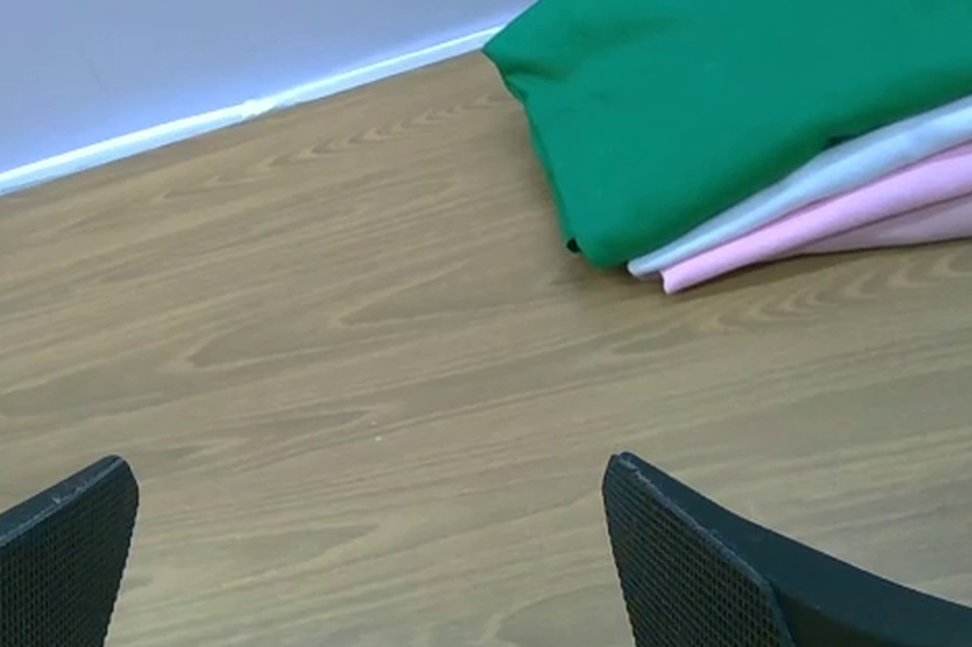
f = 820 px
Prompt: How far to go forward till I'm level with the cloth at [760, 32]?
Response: 32.1 centimeters.

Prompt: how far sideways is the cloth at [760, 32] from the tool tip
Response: Right by 19.8 centimeters.

